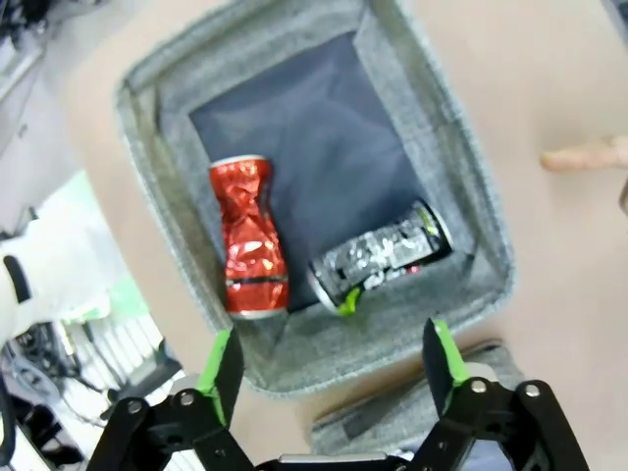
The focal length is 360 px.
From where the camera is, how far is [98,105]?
31.3cm

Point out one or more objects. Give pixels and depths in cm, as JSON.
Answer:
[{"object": "crushed red can", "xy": [249, 235], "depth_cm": 27.0}]

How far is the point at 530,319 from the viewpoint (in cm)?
30.9

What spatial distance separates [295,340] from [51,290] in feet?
1.019

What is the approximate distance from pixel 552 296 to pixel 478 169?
0.187m

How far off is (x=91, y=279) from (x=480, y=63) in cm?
54.0

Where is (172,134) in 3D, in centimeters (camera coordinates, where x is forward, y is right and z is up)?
(30.1, -12.7, 10.0)

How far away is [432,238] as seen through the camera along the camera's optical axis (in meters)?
0.273

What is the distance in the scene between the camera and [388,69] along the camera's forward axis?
267 mm

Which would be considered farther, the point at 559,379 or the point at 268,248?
the point at 559,379

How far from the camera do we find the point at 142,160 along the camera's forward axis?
9.72 inches

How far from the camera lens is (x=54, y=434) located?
1.093 metres

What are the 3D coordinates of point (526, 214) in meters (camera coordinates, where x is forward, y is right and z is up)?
(0.293, 0.199, 0.028)

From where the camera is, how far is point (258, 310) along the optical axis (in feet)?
0.902

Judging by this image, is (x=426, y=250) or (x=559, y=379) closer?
(x=426, y=250)

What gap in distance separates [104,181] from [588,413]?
630 millimetres

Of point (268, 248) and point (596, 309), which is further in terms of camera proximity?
point (596, 309)

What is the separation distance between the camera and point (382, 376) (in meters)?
0.331
